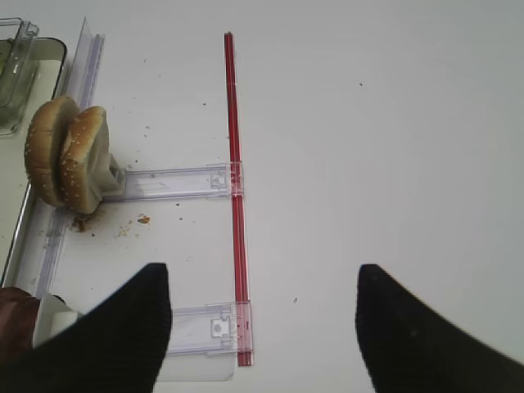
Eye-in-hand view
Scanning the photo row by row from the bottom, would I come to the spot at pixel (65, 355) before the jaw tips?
Yes.
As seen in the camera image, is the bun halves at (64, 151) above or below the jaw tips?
Above.
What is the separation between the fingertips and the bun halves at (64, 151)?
20.7 cm.
